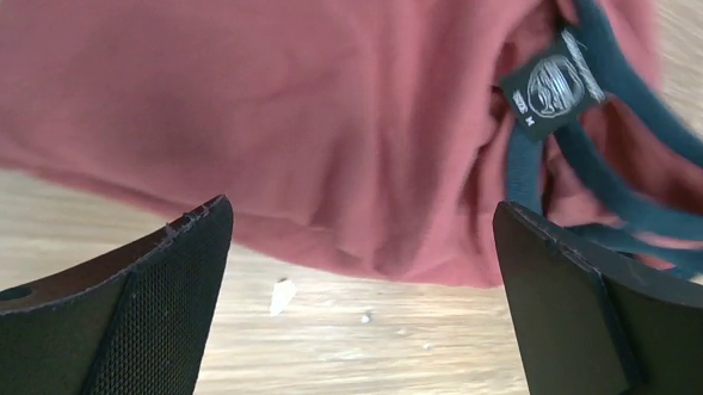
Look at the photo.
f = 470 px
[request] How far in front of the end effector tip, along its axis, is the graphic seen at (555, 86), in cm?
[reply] 7.3 cm
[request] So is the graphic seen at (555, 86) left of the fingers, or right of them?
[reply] Right
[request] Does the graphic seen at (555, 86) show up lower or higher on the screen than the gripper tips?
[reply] Higher
